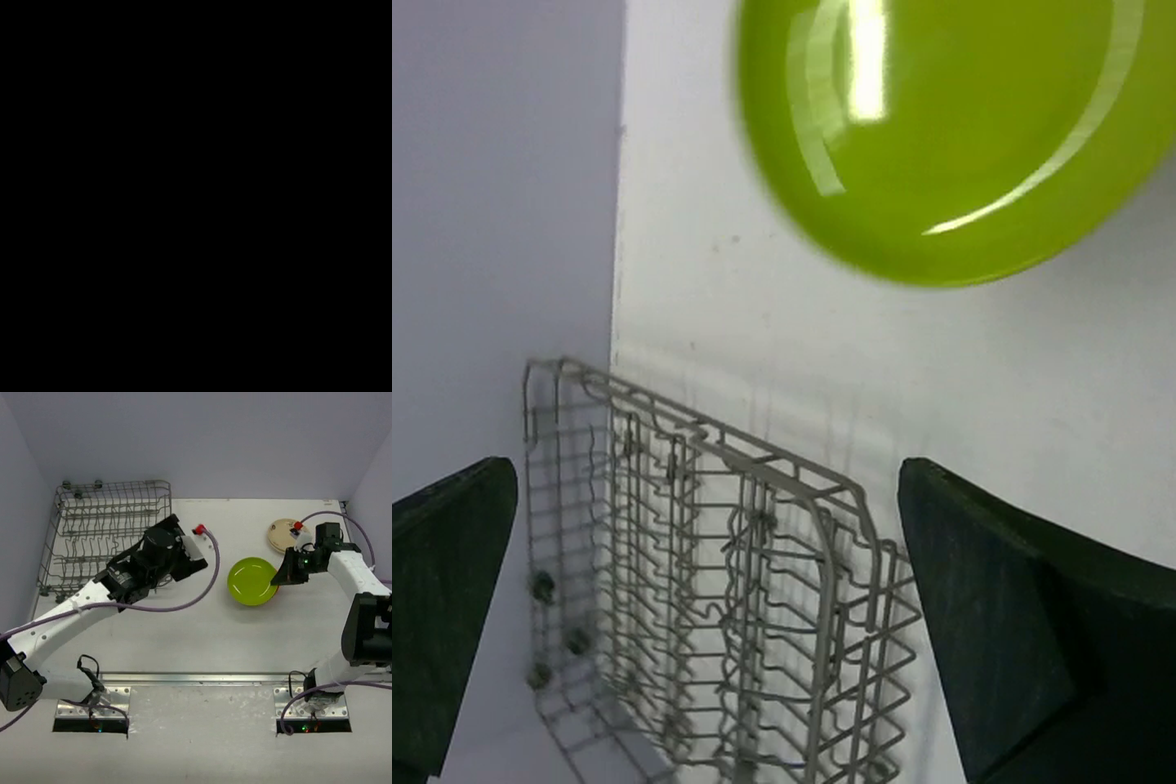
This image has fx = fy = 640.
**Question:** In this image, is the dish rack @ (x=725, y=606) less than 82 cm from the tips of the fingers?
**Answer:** Yes.

